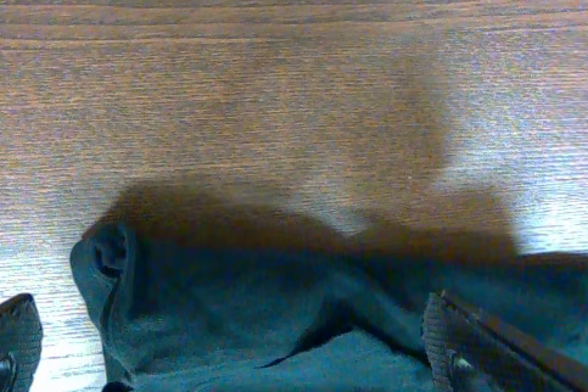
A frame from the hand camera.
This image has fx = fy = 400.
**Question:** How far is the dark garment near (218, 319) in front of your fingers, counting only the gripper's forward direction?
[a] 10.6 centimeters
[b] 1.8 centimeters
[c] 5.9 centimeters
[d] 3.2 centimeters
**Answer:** [c] 5.9 centimeters

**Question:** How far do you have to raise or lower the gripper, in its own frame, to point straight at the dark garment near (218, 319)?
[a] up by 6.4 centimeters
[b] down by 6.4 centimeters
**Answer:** [b] down by 6.4 centimeters

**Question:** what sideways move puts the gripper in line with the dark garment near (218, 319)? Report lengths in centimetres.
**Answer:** left by 0.7 centimeters

